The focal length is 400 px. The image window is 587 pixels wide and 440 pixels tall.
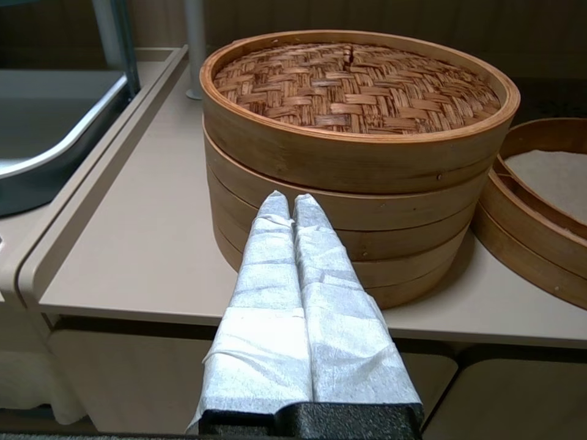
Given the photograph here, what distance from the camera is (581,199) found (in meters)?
0.450

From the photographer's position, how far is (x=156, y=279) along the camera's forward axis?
14.06 inches

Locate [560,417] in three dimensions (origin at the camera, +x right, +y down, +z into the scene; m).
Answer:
(0.264, 0.197, 0.420)

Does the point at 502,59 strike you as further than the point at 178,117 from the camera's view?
Yes

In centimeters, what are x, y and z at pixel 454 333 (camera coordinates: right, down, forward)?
(13.1, 9.4, 34.1)

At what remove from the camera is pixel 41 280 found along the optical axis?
1.103 feet

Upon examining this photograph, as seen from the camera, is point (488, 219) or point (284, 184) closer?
point (284, 184)

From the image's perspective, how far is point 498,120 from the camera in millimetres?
283

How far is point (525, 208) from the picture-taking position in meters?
0.370

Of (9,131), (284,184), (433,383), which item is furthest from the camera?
(9,131)

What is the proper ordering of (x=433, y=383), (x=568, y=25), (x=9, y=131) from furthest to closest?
1. (x=568, y=25)
2. (x=9, y=131)
3. (x=433, y=383)

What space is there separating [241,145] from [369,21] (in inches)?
24.68

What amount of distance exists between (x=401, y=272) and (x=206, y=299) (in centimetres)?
16.4

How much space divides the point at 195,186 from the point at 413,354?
29.4 centimetres

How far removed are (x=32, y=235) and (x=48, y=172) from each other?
9.8cm

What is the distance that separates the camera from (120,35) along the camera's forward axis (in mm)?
609

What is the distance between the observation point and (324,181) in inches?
10.63

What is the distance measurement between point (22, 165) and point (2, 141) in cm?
17.1

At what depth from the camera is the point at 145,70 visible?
2.422 ft

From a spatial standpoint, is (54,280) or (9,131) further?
(9,131)

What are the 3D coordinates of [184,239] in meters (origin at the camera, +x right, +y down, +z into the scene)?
(-0.112, 0.020, 0.398)

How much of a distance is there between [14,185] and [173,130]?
226 millimetres

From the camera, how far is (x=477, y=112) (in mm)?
311
